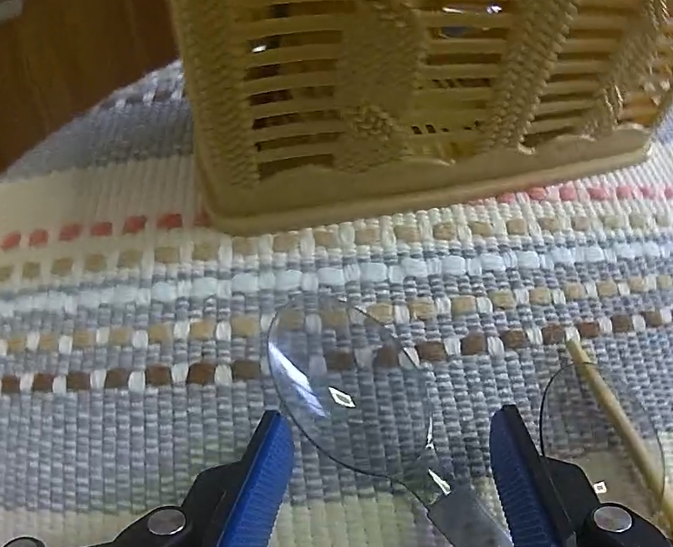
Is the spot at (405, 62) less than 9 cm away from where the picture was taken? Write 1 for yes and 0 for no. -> 0
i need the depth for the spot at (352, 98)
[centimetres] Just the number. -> 13
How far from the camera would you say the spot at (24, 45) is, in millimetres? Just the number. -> 263
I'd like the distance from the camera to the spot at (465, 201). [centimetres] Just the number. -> 17
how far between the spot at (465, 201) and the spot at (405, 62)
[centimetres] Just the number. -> 7
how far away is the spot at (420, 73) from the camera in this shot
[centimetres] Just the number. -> 13
